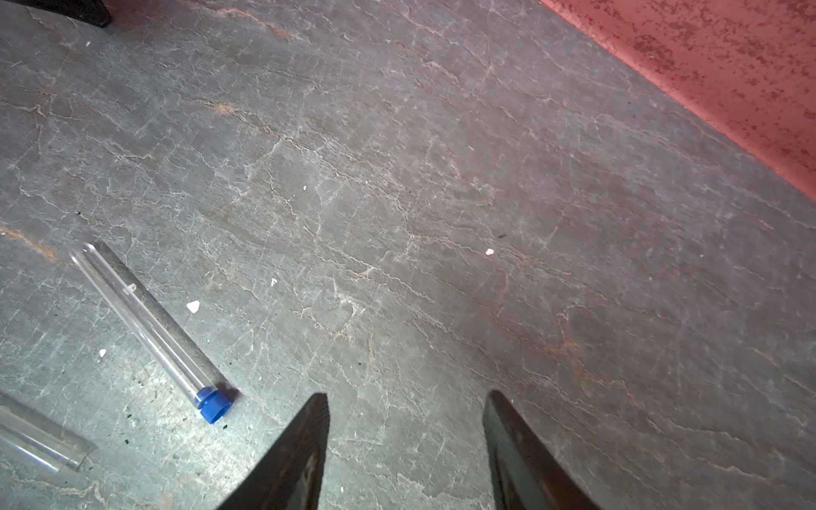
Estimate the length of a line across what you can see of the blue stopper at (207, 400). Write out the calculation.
True size ≈ 2.2 cm
Edge pixels: (199, 391), (222, 415)
Size in pixels = √((222 - 199)² + (415 - 391)²) = 33 px
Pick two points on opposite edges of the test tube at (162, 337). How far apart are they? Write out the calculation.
True size ≈ 16.8 cm
Edge pixels: (83, 242), (225, 412)
Size in pixels = √((225 - 83)² + (412 - 242)²) = 222 px
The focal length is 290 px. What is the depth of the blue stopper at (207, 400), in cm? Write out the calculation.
Depth = focal length × true size / size in pixels = 290 × 2.2 / 33 = 19.3 cm
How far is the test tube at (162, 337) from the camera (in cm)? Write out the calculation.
Depth = focal length × true size / size in pixels = 290 × 16.8 / 222 = 21.9 cm
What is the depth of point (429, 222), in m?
0.255
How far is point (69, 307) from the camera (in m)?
0.211
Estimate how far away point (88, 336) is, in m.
0.207
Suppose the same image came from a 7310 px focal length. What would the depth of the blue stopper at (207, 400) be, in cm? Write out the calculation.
Depth = focal length × true size / size in pixels = 7310 × 2.2 / 33 = 487.3 cm
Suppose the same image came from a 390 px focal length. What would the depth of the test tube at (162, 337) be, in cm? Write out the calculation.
Depth = focal length × true size / size in pixels = 390 × 16.8 / 222 = 29.5 cm
